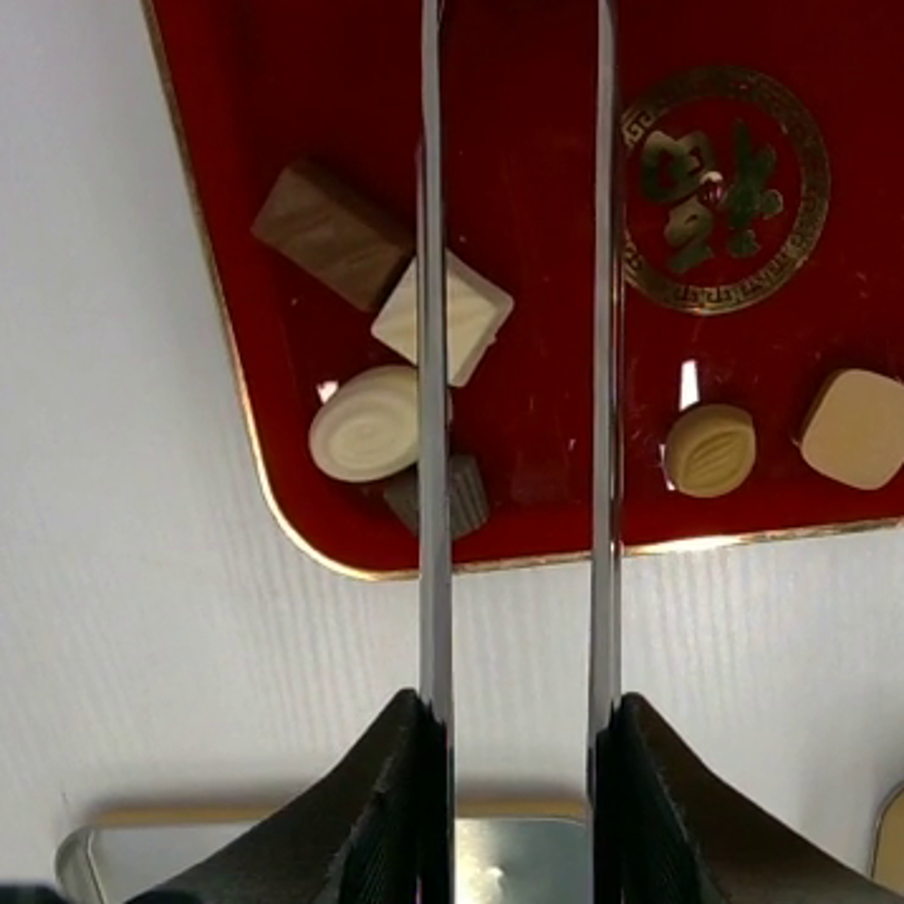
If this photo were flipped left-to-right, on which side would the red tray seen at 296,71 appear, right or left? right
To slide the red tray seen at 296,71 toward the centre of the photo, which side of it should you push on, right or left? left
